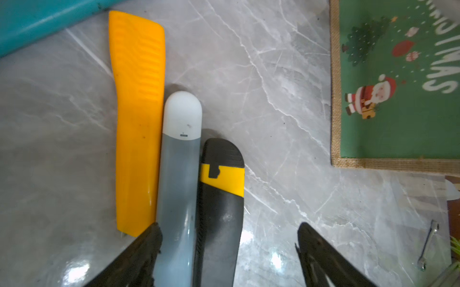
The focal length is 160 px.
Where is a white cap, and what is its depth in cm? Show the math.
Pixel: (182, 115)
Endpoints: (181, 139), (184, 91)
Size in pixels = √((184 - 181)² + (139 - 91)²) = 48 px
Actual size ≈ 3.4 cm
Depth = focal length × actual size / size in pixels = 160 × 3.4 / 48 = 11.3 cm
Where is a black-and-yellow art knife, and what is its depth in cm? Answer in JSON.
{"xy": [218, 211], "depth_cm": 12.6}
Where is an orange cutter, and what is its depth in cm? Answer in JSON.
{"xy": [138, 124], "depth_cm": 10.7}
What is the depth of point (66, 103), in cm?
10.2
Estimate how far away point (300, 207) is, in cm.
18.9
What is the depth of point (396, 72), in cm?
18.2
